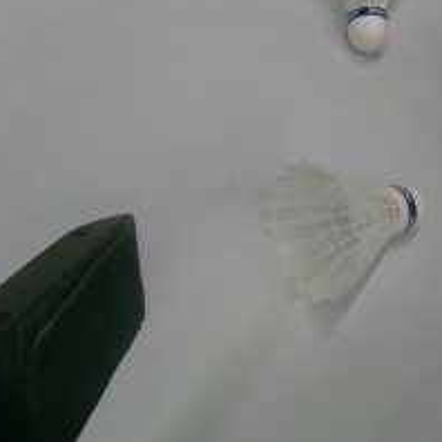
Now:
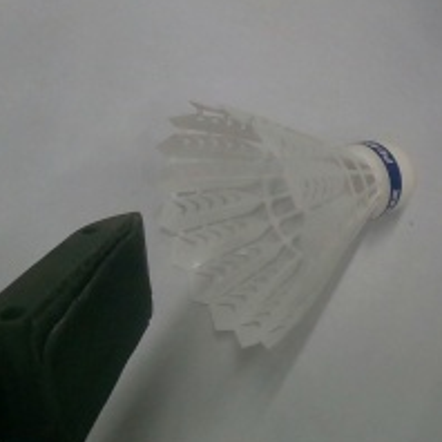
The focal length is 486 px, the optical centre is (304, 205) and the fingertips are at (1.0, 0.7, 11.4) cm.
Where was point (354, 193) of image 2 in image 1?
[386, 218]
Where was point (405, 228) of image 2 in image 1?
[418, 243]
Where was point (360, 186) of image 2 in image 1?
[390, 214]
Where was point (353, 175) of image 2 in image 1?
[387, 207]
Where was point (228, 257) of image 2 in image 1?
[305, 251]
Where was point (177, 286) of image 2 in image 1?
[275, 266]
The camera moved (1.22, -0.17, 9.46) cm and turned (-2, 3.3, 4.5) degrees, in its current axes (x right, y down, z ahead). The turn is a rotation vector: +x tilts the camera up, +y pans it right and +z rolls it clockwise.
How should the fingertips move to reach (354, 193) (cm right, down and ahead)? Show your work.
In image 1: (386, 218)
Lens distortion: small
Corrected for the turn = (386, 218) rotated by (2, -3.3, -4.5) degrees = (358, 196)
Disparity in x = 358 - 354 = 4 px, too small to triangulate
Depth by eye ≈ 14.3 cm
Right of the camera = (x - centre x) × depth / focal length = (354 - 304) × 14.3 / 486 = 1.5 cm
Down from the camera = (y - centre y) × depth / focal length = (193 - 205) × 14.3 / 486 = -0.4 cm
Offset = (right, down, depth) - fingertips = (1.5, -0.4, 14.3) - (1.0, 0.7, 11.4) = (0.5, -1.1, 2.9) cm
If I closed now, would that point be between the fingertips? no
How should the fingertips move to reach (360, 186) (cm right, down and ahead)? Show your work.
In image 1: (390, 214)
Lens distortion: small
Corrected for the turn = (390, 214) rotated by (2, -3.3, -4.5) degrees = (361, 191)
Disparity in y = 191 - 186 = 5 px, too small to triangulate
Depth by eye ≈ 14.5 cm
Right of the camera = (x - centre x) × depth / focal length = (360 - 304) × 14.5 / 486 = 1.7 cm
Down from the camera = (y - centre y) × depth / focal length = (186 - 205) × 14.5 / 486 = -0.6 cm
Offset = (right, down, depth) - fingertips = (1.7, -0.6, 14.5) - (1.0, 0.7, 11.4) = (0.7, -1.3, 3.1) cm
If I closed now, would that point be between the fingertips? no
